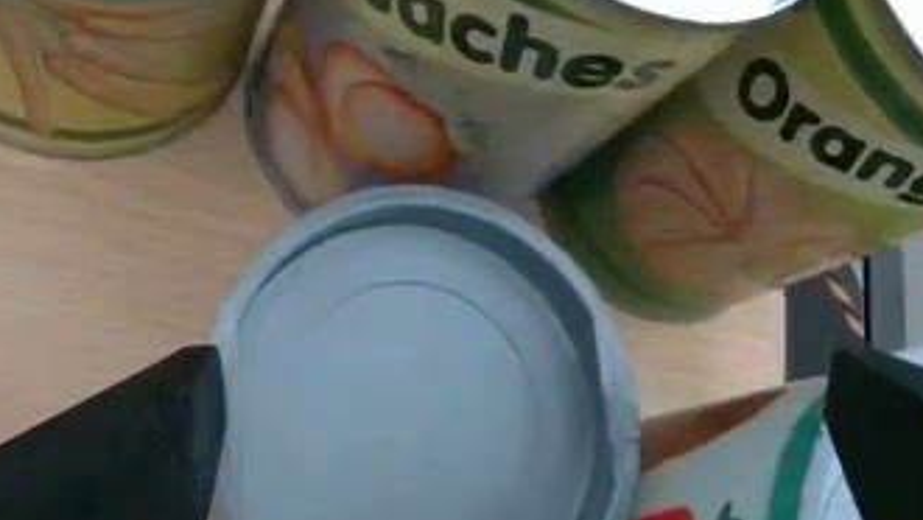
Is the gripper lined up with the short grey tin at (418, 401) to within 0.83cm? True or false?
False.
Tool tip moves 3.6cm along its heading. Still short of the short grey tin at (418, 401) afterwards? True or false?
False.
